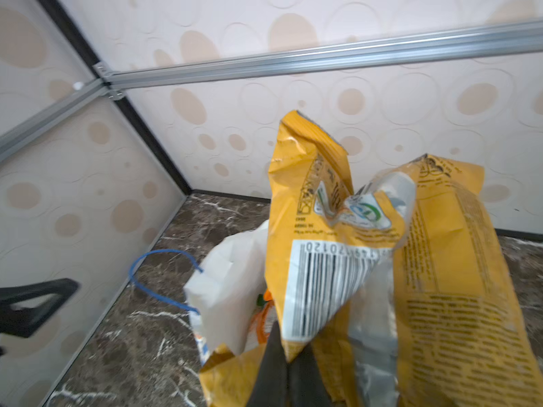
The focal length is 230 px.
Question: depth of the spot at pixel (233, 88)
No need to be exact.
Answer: about 566 mm

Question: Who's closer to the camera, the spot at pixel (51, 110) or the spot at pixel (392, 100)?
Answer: the spot at pixel (392, 100)

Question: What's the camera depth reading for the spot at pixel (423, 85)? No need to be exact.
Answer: about 408 mm

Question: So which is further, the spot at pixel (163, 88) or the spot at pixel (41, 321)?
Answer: the spot at pixel (163, 88)

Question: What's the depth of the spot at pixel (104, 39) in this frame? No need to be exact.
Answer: about 594 mm

